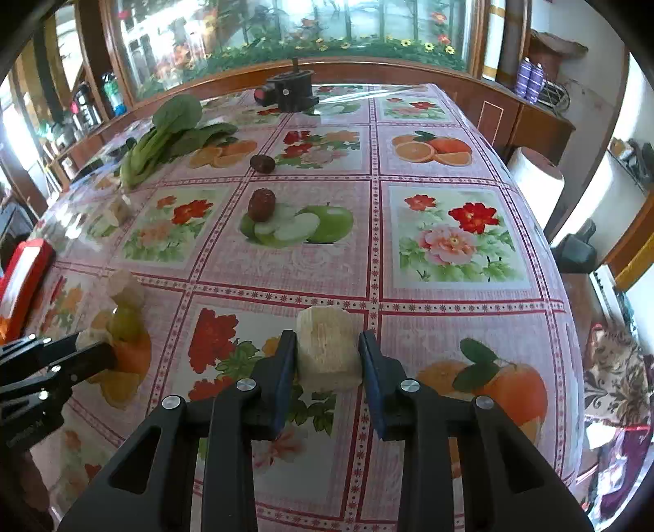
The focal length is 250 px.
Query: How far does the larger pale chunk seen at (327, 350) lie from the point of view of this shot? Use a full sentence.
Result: From where the picture was taken, the larger pale chunk seen at (327, 350) is about 10.1cm away.
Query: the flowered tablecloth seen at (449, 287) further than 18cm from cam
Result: Nope.
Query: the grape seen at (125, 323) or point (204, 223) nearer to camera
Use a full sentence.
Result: Of the grape seen at (125, 323) and point (204, 223), the one in front from the camera's view is the grape seen at (125, 323).
